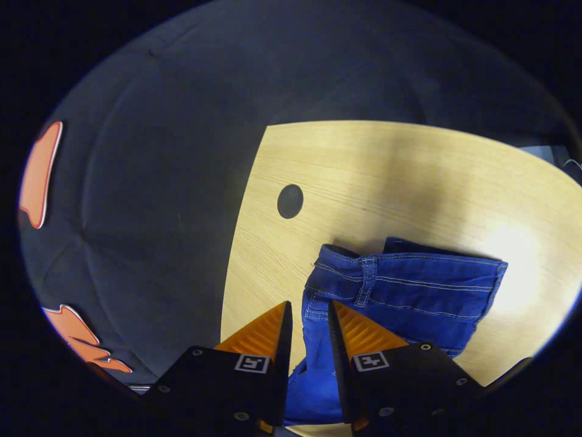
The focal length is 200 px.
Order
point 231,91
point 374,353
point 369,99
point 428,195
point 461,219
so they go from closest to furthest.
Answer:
1. point 374,353
2. point 461,219
3. point 428,195
4. point 231,91
5. point 369,99

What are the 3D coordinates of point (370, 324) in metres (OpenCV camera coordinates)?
(0.048, 0.074, 0.095)

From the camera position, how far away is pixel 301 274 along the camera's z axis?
0.26 meters

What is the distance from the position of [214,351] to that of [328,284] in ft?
0.41

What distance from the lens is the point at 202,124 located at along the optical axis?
0.862ft

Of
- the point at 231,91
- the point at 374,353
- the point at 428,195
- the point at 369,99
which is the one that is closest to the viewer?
the point at 374,353

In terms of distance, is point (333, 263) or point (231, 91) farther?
point (231, 91)

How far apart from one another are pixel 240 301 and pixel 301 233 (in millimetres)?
226

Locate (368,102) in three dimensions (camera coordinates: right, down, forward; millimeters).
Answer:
(178, -319, 358)

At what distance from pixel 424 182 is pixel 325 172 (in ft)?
0.42

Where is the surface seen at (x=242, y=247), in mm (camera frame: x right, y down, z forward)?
(-97, 64, 369)

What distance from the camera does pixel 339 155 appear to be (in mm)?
235

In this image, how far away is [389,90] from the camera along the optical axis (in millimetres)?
329

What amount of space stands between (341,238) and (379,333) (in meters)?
0.14

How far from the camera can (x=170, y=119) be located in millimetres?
216

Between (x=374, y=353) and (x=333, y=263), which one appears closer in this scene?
(x=374, y=353)

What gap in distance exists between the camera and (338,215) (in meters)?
0.23

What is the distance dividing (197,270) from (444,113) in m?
0.77

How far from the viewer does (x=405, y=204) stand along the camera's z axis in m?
0.17

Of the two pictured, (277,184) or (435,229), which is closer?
(435,229)

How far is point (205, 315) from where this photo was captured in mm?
405

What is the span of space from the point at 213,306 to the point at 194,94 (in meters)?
0.52

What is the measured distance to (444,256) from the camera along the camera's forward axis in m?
0.12
